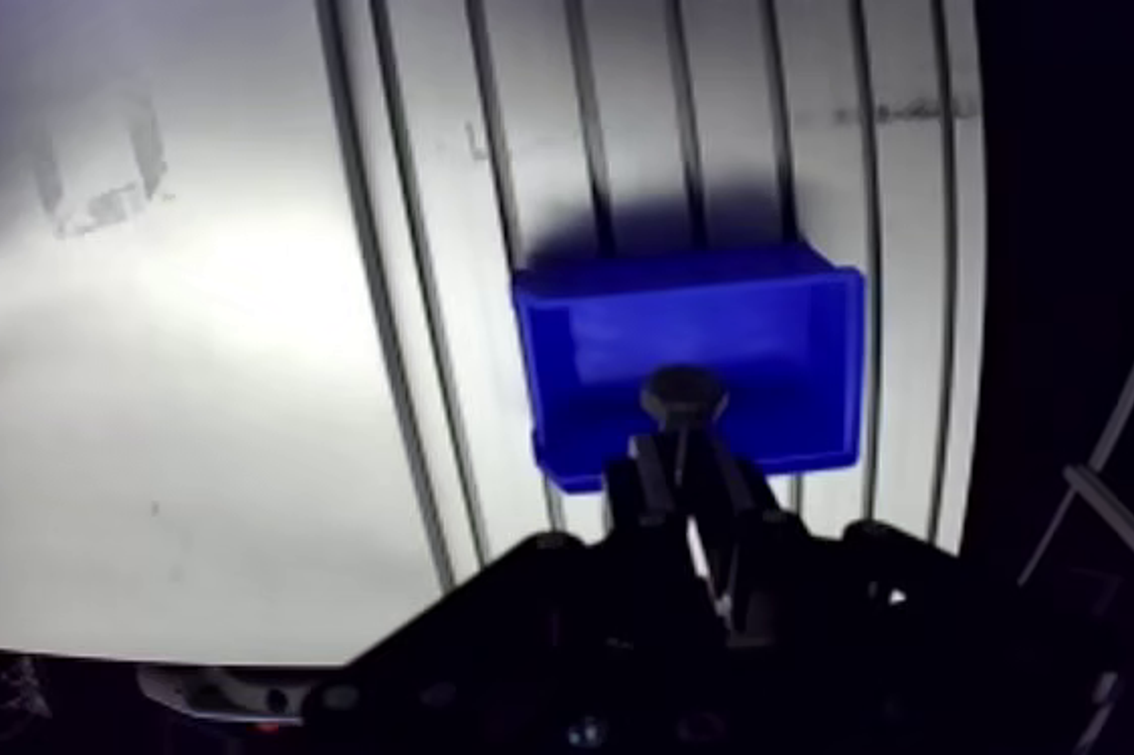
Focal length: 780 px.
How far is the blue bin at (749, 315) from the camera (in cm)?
39.6
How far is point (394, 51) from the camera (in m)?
0.373
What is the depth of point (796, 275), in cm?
33.8
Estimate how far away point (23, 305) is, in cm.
42.4
